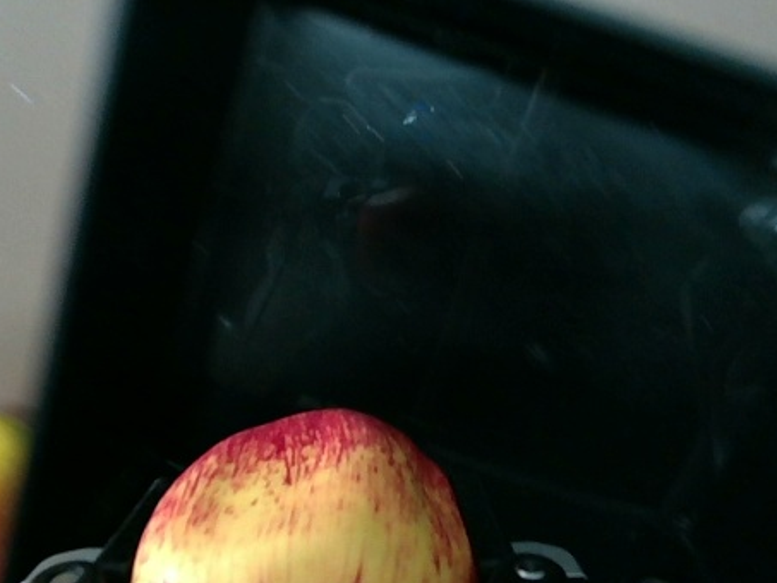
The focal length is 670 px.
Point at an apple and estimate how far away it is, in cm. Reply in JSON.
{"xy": [302, 542], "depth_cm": 10.3}
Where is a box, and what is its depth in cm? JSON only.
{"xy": [494, 266], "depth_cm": 26.9}
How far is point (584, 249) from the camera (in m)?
0.264
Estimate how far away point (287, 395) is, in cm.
29.4
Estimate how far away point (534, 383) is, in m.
0.280
